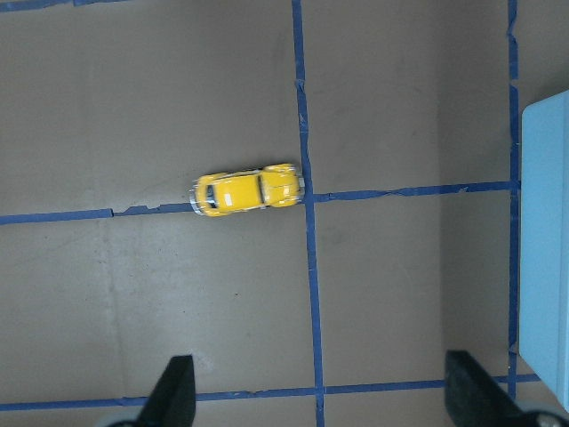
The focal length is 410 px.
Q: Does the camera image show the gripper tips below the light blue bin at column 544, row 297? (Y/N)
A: Y
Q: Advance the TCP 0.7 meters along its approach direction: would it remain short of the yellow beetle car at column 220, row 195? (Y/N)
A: N
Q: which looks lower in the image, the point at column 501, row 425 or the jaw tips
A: the point at column 501, row 425
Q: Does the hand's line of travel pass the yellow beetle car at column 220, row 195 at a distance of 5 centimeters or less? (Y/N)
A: N
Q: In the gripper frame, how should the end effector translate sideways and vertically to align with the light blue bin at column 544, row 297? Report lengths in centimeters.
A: 26.2 centimeters to the right and 6.2 centimeters down
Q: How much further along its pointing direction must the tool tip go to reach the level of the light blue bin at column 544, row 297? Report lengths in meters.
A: 0.274 meters
